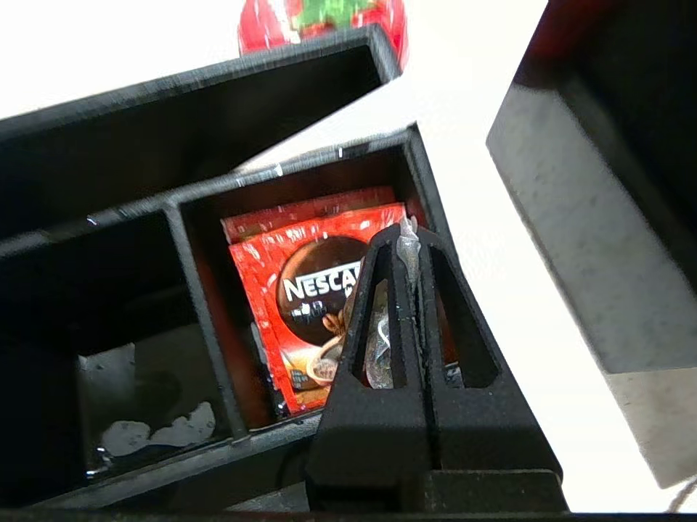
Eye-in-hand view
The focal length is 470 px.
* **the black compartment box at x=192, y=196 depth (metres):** 0.15
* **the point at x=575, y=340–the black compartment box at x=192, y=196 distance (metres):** 0.18
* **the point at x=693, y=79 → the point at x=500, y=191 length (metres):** 0.11
